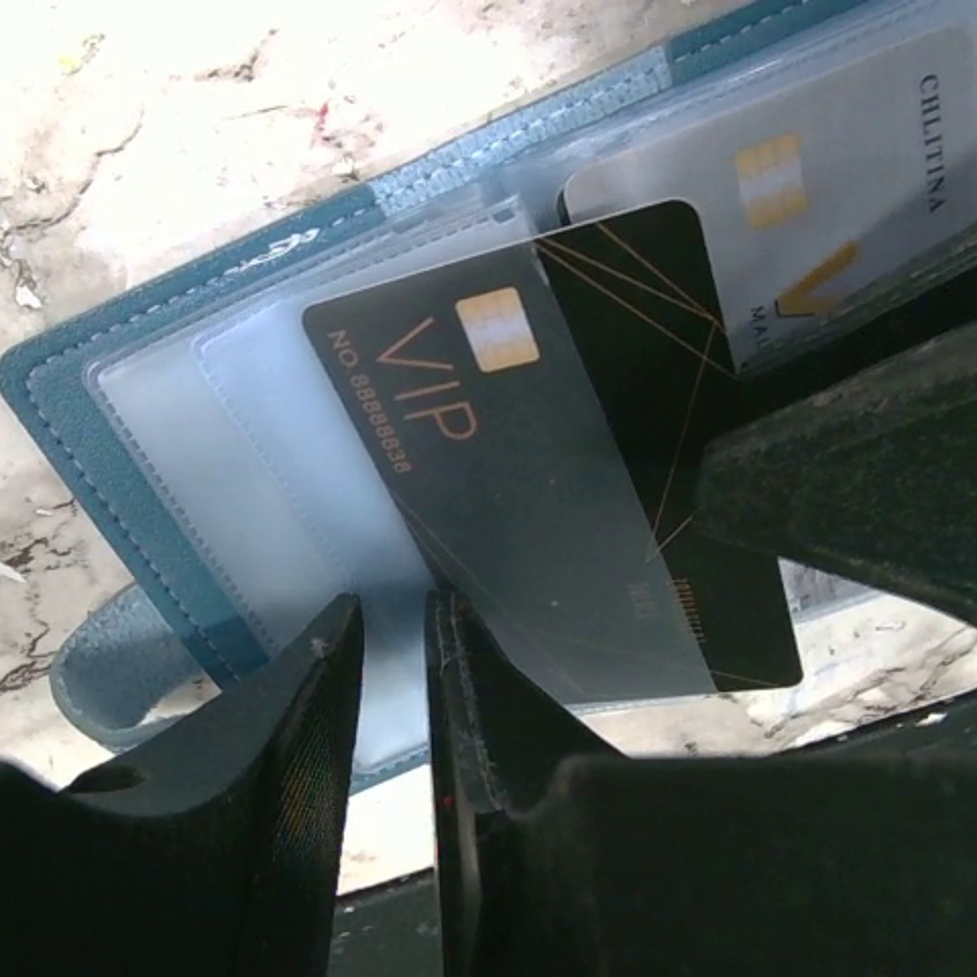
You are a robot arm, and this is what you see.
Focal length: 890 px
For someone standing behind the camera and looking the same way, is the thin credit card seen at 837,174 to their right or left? right
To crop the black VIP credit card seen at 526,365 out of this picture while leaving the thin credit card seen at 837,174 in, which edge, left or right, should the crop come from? left
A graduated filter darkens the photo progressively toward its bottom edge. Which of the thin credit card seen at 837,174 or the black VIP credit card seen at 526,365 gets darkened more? the black VIP credit card
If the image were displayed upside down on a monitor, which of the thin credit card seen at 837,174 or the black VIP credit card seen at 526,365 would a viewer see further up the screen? the black VIP credit card
